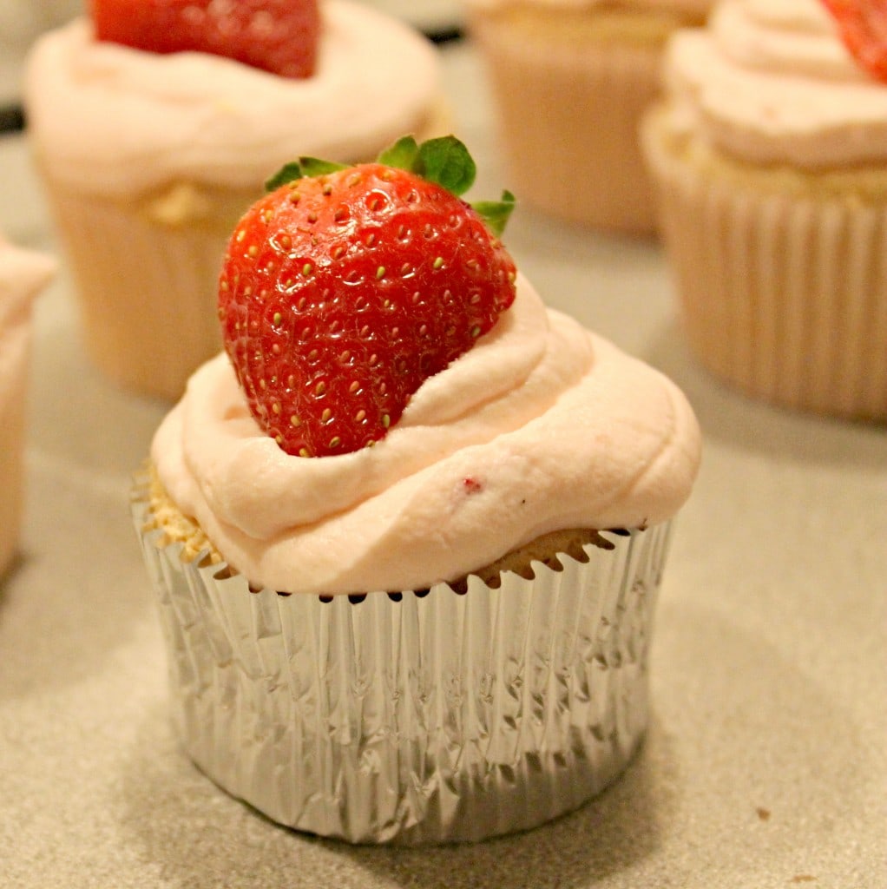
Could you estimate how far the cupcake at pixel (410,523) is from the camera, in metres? 0.24 m
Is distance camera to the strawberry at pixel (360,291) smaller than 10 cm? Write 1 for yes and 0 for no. 0
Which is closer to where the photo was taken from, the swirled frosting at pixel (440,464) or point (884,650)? The swirled frosting at pixel (440,464)
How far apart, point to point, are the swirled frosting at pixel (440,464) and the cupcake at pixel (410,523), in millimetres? 10 mm
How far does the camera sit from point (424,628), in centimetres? 25 cm
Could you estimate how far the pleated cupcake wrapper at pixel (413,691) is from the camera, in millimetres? 258 mm
